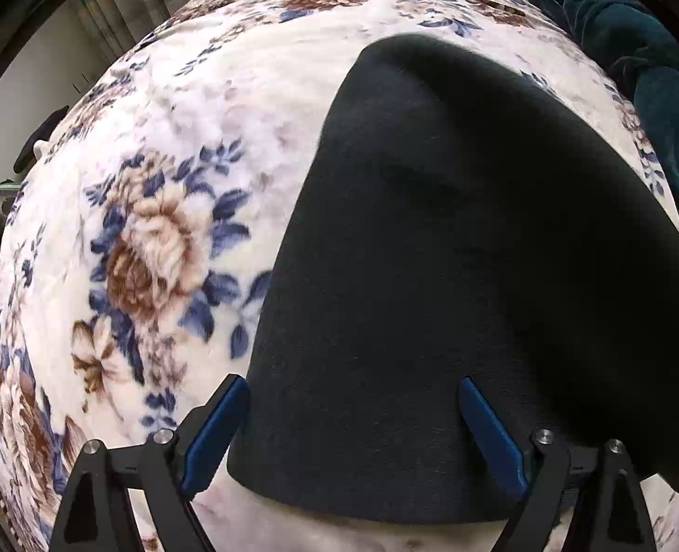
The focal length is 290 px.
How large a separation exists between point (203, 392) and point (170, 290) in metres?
0.064

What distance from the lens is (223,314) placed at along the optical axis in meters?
0.148

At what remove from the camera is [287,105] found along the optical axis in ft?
0.641

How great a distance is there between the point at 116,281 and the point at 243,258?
0.336ft

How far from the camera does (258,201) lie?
16.9 centimetres

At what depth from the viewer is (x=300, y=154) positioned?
17.8 cm

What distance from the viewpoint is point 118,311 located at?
0.488ft

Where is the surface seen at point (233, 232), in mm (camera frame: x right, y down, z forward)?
(-64, -27, 164)

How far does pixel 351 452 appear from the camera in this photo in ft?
0.370

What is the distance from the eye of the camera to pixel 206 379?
0.137 metres

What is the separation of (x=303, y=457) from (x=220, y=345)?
0.073m

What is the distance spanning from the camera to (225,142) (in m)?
0.188

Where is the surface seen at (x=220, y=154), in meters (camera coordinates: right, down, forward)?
(-0.088, -0.091, 0.184)

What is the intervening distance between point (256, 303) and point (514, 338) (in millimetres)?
142

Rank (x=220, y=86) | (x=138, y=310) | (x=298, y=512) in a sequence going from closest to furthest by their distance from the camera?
(x=298, y=512)
(x=138, y=310)
(x=220, y=86)

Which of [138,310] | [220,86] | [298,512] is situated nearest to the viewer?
[298,512]

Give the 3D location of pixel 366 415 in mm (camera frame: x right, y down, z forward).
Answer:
(12, 63, 118)

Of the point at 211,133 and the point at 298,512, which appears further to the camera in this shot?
the point at 211,133

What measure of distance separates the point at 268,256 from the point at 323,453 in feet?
0.353

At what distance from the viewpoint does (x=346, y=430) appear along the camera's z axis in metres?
0.117

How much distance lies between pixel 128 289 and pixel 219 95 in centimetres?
18.5

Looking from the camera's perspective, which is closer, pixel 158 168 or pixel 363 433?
pixel 363 433

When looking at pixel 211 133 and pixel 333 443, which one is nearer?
pixel 333 443
